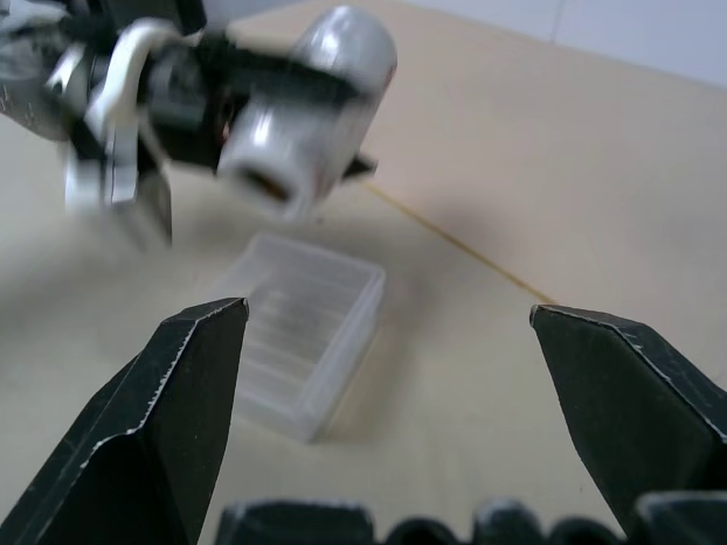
**I need to know which is nearer the camera, the box seen at (309,335) or the spot seen at (347,47). Use a full sentence.**
Of the box seen at (309,335) and the spot seen at (347,47), the shallower in depth is the spot seen at (347,47).

**What's the range from the camera to pixel (253,417) (cm)? Tell me briefly.**
The camera is separated from pixel (253,417) by 25.1 centimeters.

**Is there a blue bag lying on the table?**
No, there is no blue bag in view.

**the depth at pixel (650,417) (cm)? Tell me briefly.**
The distance from the camera to pixel (650,417) is 6.7 centimeters.

**Of pixel (97,127) and pixel (362,28), which one is farther from the camera? Use a full sentence.**
In terms of distance to the camera, between pixel (362,28) and pixel (97,127) the larger belongs to pixel (362,28).

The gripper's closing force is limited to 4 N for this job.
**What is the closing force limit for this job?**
The closing force limit is 4 N.

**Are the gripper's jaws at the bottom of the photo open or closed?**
Wide open

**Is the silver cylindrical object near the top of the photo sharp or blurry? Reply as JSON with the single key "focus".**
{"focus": "blurry"}

